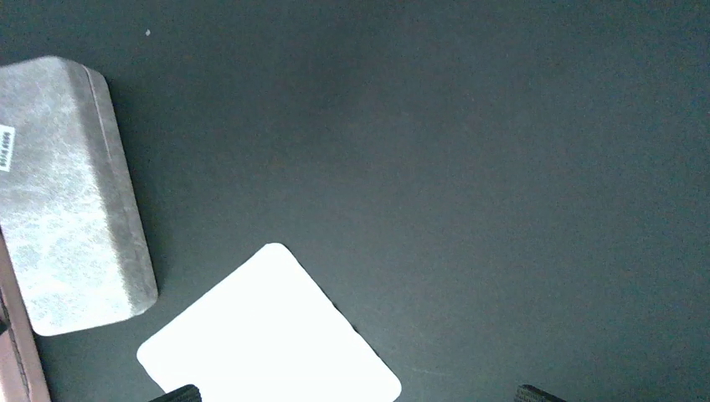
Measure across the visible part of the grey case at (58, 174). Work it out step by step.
True size ≈ 15.9 cm
Endpoints: (30, 60), (96, 327)
Apparent size = sqrt((96 - 30)^2 + (327 - 60)^2) = 275 px
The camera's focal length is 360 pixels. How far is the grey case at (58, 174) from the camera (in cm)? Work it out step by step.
Distance = focal length * true size / apparent size = 360 * 15.9 / 275 = 20.8 cm
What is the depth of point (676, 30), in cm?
22.4
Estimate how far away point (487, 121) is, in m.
0.23
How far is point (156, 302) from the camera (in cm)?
25.0
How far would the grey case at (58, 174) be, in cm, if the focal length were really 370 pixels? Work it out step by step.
Distance = focal length * true size / apparent size = 370 * 15.9 / 275 = 21.4 cm
